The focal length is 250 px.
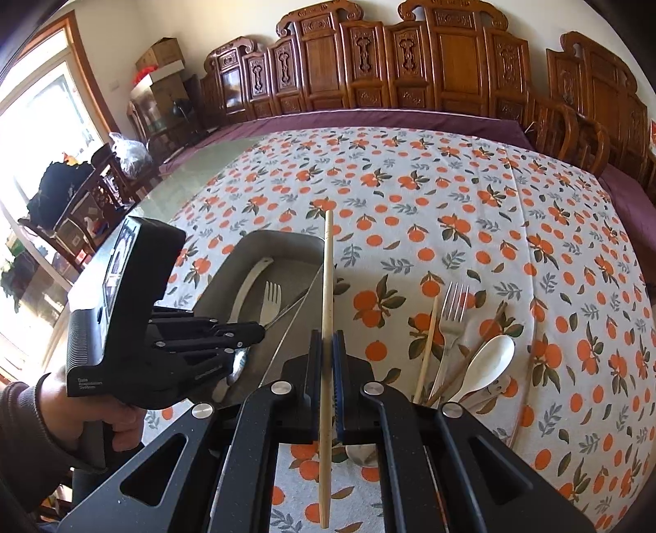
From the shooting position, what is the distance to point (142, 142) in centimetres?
133.2

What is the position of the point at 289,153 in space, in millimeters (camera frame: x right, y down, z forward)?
(-93, -305, 568)

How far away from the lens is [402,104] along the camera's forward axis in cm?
98.3

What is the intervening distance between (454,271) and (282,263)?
0.216 metres

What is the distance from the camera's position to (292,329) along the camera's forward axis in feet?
0.695

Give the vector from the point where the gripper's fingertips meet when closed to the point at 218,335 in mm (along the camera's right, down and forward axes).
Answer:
(-90, 12, 61)

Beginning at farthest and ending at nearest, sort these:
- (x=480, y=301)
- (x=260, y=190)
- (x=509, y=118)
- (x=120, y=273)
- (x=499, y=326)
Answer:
(x=509, y=118) → (x=260, y=190) → (x=480, y=301) → (x=499, y=326) → (x=120, y=273)

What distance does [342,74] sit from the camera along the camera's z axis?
3.271ft

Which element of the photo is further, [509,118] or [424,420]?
[509,118]

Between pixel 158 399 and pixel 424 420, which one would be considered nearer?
pixel 424 420

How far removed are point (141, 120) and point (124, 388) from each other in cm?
210.9

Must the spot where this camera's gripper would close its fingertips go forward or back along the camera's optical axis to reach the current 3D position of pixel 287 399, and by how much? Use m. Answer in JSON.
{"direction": "back", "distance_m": 0.054}

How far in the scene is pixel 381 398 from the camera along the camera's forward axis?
0.242ft

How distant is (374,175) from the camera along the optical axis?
1.385 feet

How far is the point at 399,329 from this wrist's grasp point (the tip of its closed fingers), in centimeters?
13.6

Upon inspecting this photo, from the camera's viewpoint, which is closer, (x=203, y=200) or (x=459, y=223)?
(x=459, y=223)

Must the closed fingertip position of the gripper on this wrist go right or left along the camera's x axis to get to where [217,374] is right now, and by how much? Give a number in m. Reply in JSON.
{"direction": "left", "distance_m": 0.073}

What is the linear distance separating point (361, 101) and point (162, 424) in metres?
1.422

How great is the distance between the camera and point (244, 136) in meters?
1.155

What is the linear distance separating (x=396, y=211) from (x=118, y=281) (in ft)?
1.130

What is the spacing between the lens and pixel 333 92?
1.084 meters

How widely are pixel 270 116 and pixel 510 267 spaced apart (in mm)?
1599

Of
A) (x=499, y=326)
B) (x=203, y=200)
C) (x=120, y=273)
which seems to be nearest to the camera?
(x=120, y=273)

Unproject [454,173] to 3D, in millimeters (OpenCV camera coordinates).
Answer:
(232, -188, 389)

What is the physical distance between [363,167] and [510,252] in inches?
12.12

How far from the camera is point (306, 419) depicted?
69 millimetres

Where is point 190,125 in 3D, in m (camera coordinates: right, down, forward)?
(-1.005, -1.118, 1.418)
